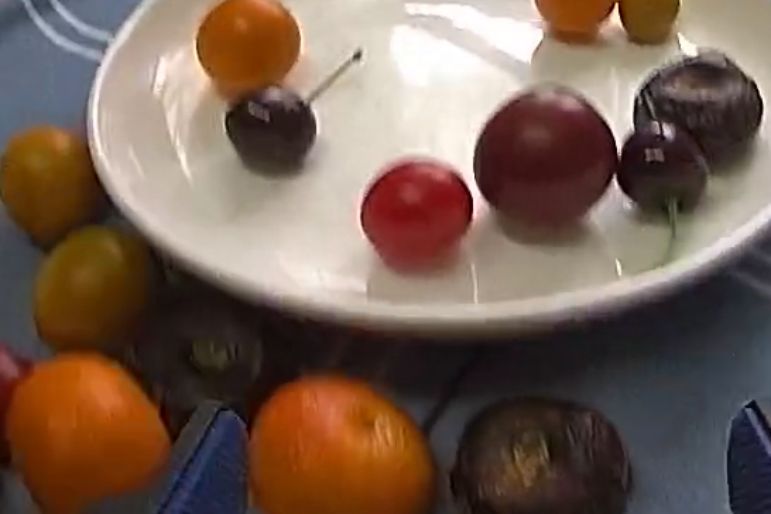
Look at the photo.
1. If the dark red plum is dragged toward the red tomato at [415, 211], which side of the dark red plum leads, right or left?
Left
2. If the red tomato at [415, 211] and the dark wrinkled fruit at [540, 475] were both pushed rightward across the camera's view, which of the dark wrinkled fruit at [540, 475] or the red tomato at [415, 211] would be in the lead?
The dark wrinkled fruit
3. Measuring in pixels up from the bottom edge of the photo, is the dark red plum at a greater height than the little yellow fruit at [648, 9]?
No
4. A horizontal line sweeps down the photo from the top edge. Which of the little yellow fruit at [648, 9] or the dark red plum does it touch first?
The little yellow fruit
5. In a camera frame with z pointing forward, is the z-offset from the little yellow fruit at [648, 9] to the dark wrinkled fruit at [540, 475] positive or negative?
Negative
6. If the little yellow fruit at [648, 9] and the dark wrinkled fruit at [540, 475] were towed in a line straight toward the camera, would the little yellow fruit at [648, 9] be in front?
No
